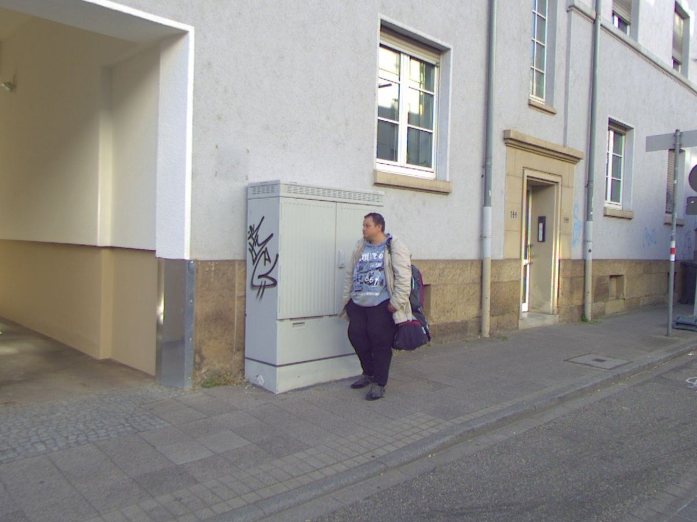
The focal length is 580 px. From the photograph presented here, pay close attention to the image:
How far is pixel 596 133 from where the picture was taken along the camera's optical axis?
35.3ft

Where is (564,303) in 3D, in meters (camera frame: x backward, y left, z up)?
(-10.35, -3.81, -0.72)

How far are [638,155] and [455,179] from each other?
6819 millimetres

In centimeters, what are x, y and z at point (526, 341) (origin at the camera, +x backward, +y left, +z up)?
(-797, -242, -106)

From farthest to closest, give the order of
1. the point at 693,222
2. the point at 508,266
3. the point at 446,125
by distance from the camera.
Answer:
the point at 693,222 → the point at 508,266 → the point at 446,125

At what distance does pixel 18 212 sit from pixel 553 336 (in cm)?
792

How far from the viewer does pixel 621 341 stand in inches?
333

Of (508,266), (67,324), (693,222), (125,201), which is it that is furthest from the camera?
(693,222)

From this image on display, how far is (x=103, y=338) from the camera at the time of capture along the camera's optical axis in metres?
6.24

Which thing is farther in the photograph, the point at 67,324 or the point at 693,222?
the point at 693,222

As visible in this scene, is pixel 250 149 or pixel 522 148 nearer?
pixel 250 149

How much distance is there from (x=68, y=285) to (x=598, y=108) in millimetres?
9363

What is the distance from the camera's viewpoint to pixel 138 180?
18.7 feet

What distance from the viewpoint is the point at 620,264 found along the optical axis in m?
12.1

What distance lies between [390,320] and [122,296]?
2980 mm

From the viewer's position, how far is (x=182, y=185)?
506 cm

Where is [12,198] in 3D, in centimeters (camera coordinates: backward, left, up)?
(-832, 496, 89)

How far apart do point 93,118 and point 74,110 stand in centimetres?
60

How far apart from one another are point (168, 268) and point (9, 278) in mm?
5065

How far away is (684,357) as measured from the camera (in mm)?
7966

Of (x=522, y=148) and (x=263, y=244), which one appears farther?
(x=522, y=148)

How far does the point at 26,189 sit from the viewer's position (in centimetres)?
789

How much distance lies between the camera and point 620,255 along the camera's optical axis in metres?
12.1
